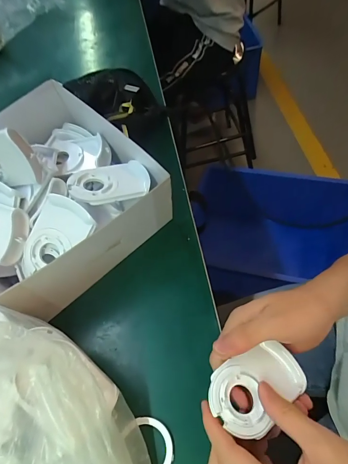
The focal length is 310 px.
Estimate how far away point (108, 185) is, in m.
0.322
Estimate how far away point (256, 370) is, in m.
0.239
